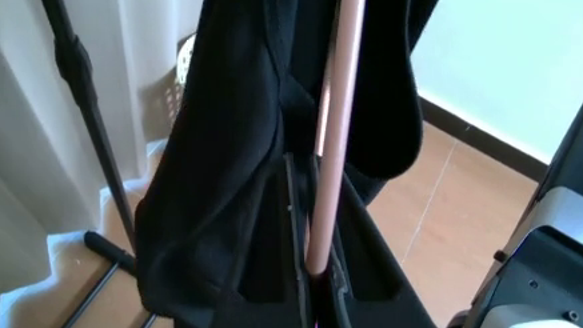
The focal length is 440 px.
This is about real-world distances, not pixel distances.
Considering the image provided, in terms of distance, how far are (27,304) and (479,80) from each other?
1.497 meters

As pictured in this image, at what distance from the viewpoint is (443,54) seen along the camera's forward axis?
4.756 ft

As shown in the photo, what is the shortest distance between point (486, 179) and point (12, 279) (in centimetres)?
148.2

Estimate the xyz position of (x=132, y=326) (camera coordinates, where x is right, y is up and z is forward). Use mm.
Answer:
(-420, -428, 1098)

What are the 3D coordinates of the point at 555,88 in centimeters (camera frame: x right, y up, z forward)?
(78.2, 22.2, 133.6)

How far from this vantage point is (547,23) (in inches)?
48.36

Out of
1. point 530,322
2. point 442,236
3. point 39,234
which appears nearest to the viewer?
point 530,322

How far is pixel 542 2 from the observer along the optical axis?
47.22 inches

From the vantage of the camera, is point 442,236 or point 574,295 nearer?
point 574,295

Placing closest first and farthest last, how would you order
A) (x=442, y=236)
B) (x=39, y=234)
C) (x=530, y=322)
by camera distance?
(x=530, y=322) < (x=39, y=234) < (x=442, y=236)

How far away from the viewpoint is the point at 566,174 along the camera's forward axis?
1.398 ft

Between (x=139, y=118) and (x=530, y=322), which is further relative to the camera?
(x=139, y=118)

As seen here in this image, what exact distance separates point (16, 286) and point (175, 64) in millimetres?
682

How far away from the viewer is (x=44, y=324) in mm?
1059

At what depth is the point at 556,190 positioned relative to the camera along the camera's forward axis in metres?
0.414

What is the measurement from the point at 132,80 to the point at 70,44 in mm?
523

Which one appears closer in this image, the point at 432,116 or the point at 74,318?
the point at 74,318

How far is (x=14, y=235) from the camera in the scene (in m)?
0.941

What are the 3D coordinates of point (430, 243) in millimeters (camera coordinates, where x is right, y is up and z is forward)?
(436, -252, 1379)

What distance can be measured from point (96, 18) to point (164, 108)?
34.9 centimetres

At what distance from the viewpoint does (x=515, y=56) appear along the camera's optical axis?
4.381 feet

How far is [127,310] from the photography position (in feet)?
3.671

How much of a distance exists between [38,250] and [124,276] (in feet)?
0.764
